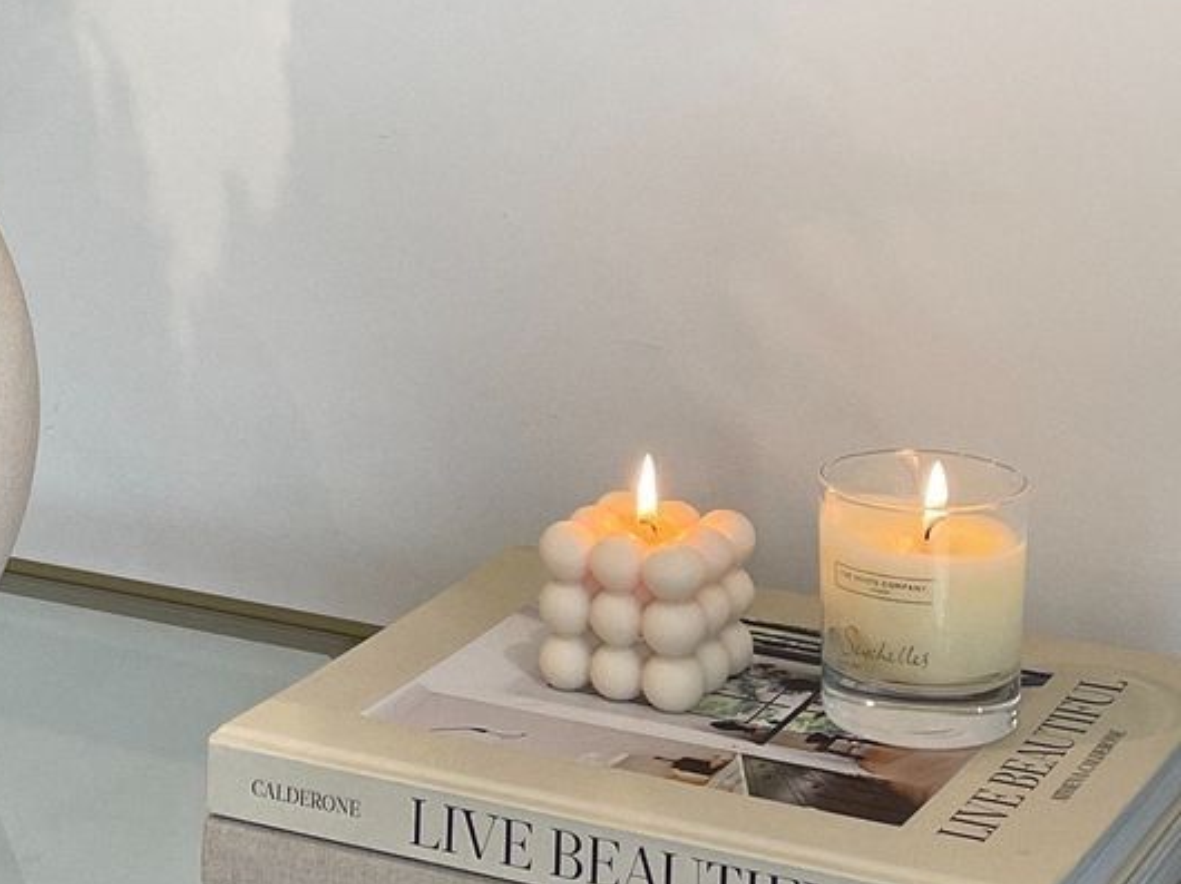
**Question:** How far does the glass jar candle at [923, 597] lie from the point of view of this shot? Answer in a sentence.
**Answer:** Its depth is about 116 centimetres.

**Question:** I'd like the distance from the camera to the spot at pixel [729, 377]. Answer in a sentence.
**Answer:** It's about 133 centimetres away.

**Question:** What's the range from the camera to the bubble candle at [645, 597]? Answer in a sentence.
**Answer:** The bubble candle at [645, 597] sits about 120 centimetres away.

**Question:** how far is it the bubble candle at [645, 597] to the glass jar candle at [923, 597]
Tell me briefly.
**Answer:** Roughly 9 centimetres.

**Question:** Give the 3D distance separating the spot at pixel [729, 377] and the spot at pixel [515, 479]. Tell me briefly.
**Answer:** Straight line: 9 centimetres.

**Question:** Give me the range from the camera to the spot at pixel [515, 479]. Tell me briefly.
**Answer:** Roughly 138 centimetres from the viewpoint.

**Question:** Using depth, how far is the spot at pixel [248, 199] from the spot at pixel [515, 595]? Tell me briefly.
**Answer:** Somewhere around 20 centimetres.

**Question:** Check: the spot at pixel [248, 199] nearer than 200 centimetres to camera? Reply YES or NO.
**Answer:** YES

